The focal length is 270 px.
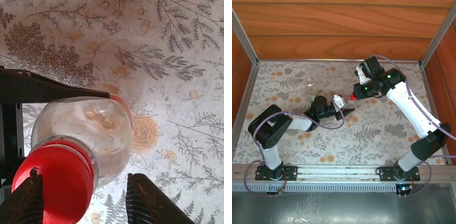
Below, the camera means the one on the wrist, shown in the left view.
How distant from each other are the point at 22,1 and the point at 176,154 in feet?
0.917

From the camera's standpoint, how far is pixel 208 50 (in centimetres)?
32.5

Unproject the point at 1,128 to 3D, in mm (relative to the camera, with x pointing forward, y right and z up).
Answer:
(179, -75, -11)

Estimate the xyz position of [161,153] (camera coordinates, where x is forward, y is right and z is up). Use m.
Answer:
(0.337, 0.058, -0.049)

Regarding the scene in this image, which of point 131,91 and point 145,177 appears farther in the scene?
point 131,91

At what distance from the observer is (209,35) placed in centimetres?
32.4

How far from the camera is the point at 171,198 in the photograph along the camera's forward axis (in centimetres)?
33.9

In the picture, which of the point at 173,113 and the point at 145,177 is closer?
the point at 145,177

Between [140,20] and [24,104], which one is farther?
[24,104]

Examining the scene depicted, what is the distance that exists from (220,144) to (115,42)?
6.76 inches

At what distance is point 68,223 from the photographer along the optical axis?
0.332 ft

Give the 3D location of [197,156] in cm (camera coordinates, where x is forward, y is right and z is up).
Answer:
(33.2, 9.8, -5.2)

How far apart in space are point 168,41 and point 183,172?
0.155 metres

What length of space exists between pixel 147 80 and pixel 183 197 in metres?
0.144

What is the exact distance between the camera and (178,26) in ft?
1.076

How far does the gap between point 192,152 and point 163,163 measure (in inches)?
1.40

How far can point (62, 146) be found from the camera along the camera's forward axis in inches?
4.23

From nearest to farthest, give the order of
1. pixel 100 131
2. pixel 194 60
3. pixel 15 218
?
pixel 15 218
pixel 100 131
pixel 194 60

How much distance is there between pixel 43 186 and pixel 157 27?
27.7 cm

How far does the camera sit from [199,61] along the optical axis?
1.073ft

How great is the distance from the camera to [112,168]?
17.1cm

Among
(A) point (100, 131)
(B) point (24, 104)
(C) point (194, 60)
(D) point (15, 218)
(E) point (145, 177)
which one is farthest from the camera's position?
(B) point (24, 104)

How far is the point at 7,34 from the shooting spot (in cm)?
35.5
